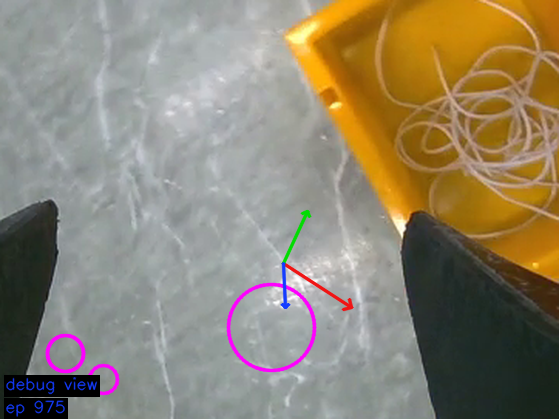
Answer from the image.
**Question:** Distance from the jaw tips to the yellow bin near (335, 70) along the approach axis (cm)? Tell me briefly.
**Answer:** 12.4 centimeters more.

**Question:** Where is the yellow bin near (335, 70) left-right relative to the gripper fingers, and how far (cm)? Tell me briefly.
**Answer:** Around 4.3 centimeters to the right.

